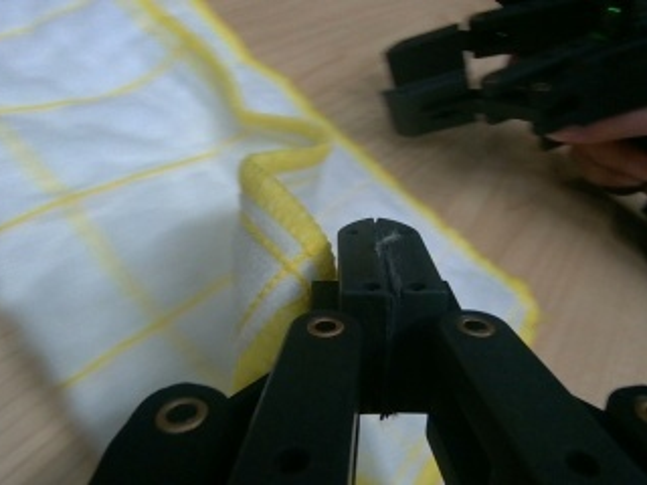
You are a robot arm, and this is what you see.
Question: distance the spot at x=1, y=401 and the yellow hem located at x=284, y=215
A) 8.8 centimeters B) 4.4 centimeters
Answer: A)

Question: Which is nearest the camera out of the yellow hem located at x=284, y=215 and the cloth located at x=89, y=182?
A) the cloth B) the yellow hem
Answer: B)

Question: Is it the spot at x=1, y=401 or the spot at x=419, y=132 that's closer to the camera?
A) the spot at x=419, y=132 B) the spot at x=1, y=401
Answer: B)

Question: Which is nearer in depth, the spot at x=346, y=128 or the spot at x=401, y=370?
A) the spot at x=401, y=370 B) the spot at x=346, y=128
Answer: A)

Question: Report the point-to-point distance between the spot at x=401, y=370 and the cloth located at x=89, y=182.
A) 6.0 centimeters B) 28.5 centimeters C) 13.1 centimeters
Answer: C)

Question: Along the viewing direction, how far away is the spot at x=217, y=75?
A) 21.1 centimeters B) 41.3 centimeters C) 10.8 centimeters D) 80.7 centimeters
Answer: A)

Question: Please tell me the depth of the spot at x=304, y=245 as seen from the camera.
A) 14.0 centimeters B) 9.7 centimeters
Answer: B)

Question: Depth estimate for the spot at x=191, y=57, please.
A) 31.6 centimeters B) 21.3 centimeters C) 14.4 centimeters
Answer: B)

